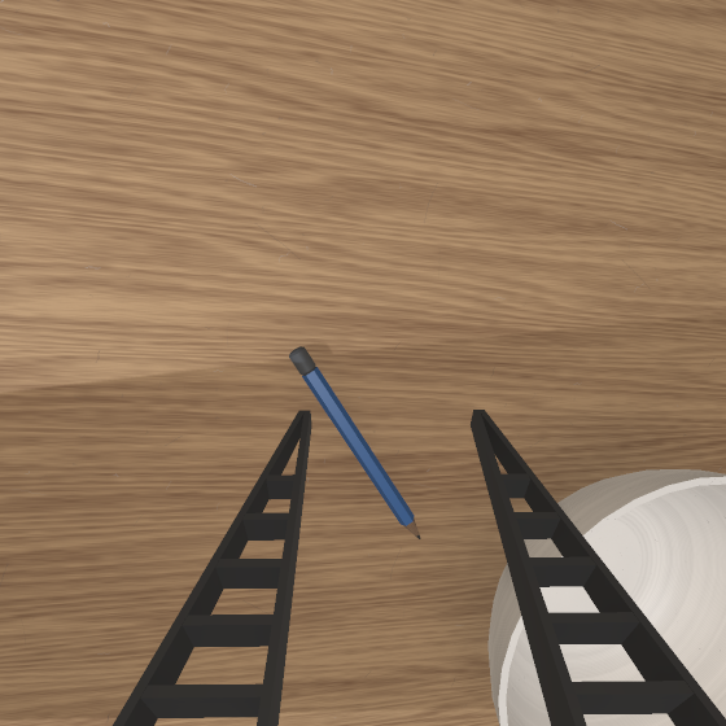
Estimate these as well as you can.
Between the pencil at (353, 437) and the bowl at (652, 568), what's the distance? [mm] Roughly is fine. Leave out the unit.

177

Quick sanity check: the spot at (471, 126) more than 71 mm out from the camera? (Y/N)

Y

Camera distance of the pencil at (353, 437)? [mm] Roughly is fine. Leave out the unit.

183

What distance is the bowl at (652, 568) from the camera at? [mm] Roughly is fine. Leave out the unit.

228

